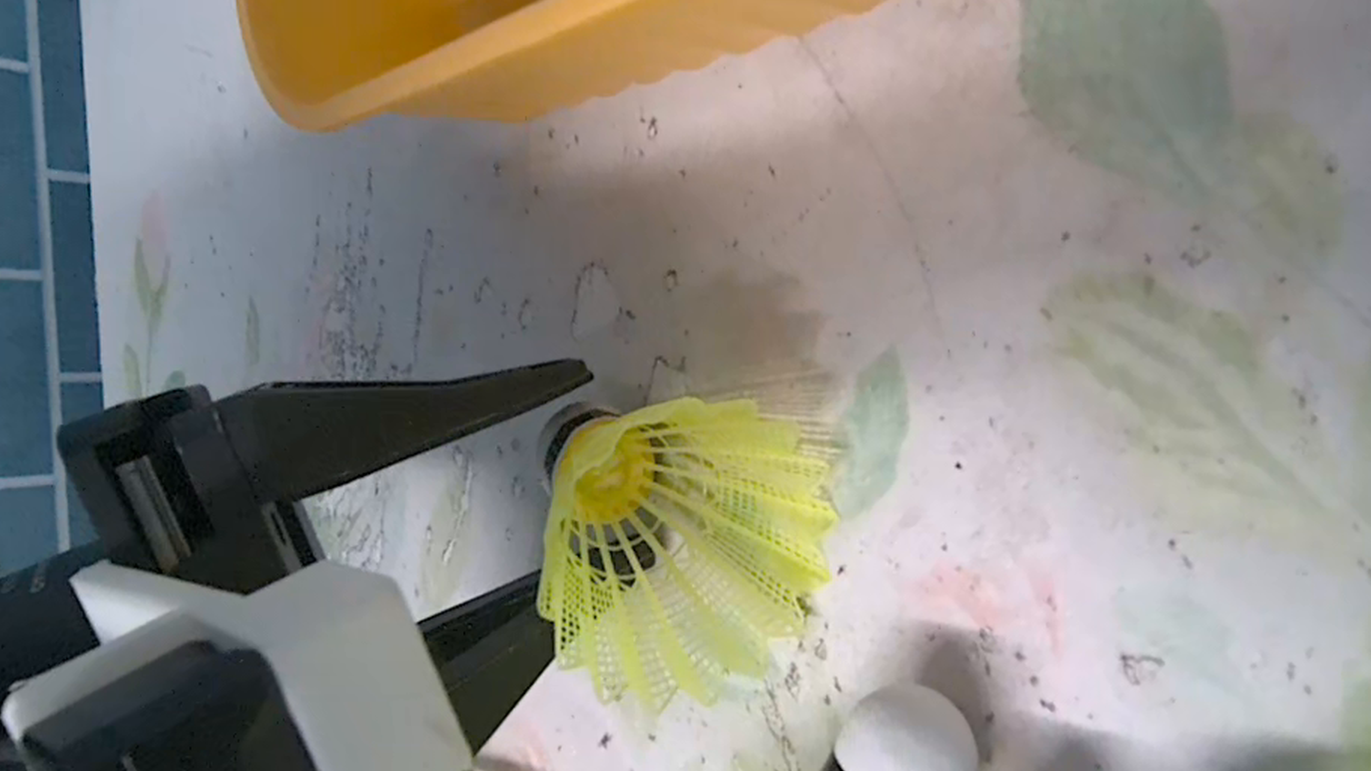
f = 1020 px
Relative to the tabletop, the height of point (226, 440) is 3.9 in.
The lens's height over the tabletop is 6.8 in.
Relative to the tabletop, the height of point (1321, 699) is 0.0 in.
